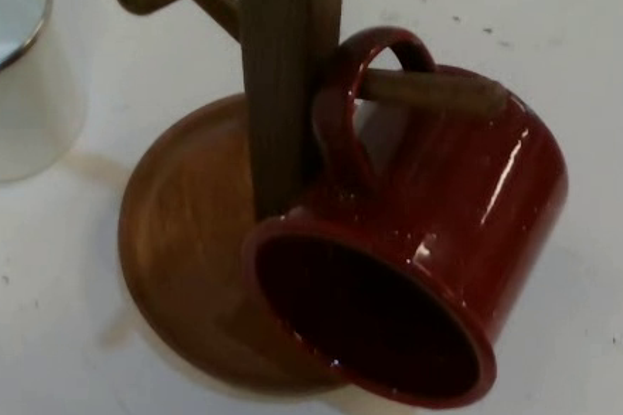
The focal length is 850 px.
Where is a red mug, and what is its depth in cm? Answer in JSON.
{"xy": [378, 315], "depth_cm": 34.4}
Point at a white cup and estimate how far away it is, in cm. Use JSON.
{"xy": [20, 99], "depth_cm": 35.3}
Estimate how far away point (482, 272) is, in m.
0.278
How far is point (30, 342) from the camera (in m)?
0.371
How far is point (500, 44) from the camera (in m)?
0.459
